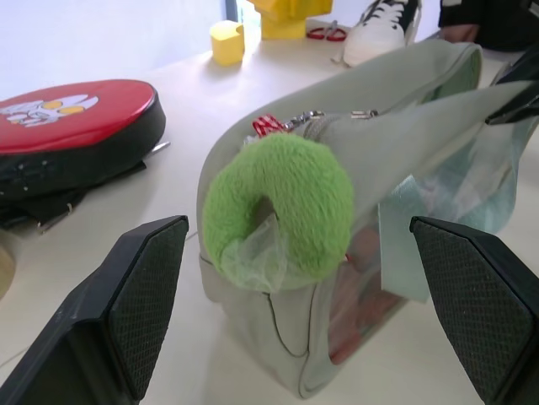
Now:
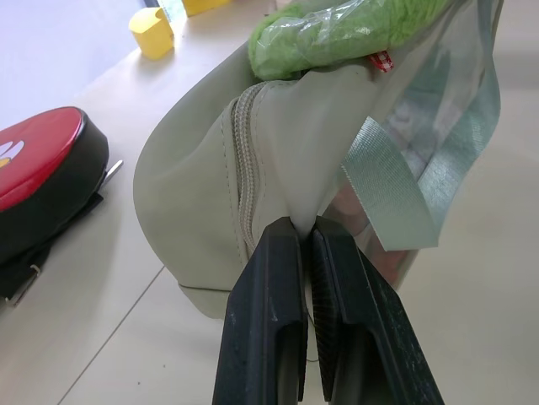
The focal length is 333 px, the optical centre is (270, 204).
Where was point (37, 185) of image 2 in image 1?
[101, 137]
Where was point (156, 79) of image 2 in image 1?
[219, 83]
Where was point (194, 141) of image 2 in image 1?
hidden
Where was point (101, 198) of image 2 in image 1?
[144, 167]
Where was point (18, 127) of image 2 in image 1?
[94, 84]
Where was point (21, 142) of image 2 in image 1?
[96, 97]
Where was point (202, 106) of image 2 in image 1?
[283, 117]
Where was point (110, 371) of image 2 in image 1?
hidden
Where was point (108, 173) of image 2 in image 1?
[155, 148]
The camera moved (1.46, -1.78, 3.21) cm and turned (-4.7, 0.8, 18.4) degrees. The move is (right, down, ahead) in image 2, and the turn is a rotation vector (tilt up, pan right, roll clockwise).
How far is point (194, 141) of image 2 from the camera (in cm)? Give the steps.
In image 1: hidden, so can't triangulate
Depth ≈ 12.8 cm
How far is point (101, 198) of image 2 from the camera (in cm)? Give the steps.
In image 1: (144, 167)
Lens distortion: small
Corrected for the turn = (144, 167) rotated by (4.7, -0.8, -18.4) degrees = (128, 182)
Shift in x = 128 - 101 = 27 px
Pixels from centre = 128 - 270 = -142 px
Depth = (focal length × move right - pixels from centre × move ahead) / shift = (333 × 1.46 - (-142) × 3.21) / 27 = (486.18 - (-455.82)) / 27 = 942 / 27 = 34.9 cm
